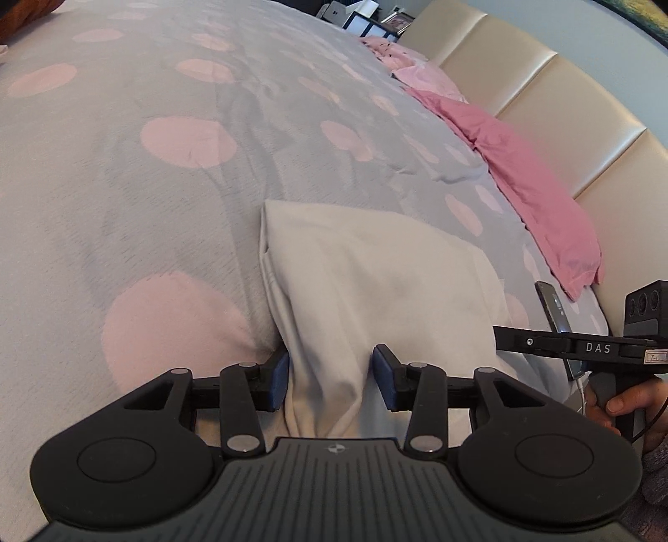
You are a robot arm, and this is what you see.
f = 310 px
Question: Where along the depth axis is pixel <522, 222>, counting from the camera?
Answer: Maybe 58.0 centimetres.

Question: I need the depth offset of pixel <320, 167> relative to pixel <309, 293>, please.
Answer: That's about 11.6 centimetres.

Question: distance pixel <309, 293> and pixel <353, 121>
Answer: They're about 31.6 centimetres apart.

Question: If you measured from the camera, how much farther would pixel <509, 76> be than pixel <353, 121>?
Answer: Estimated 57.5 centimetres.

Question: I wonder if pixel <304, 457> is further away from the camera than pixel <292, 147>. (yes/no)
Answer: no

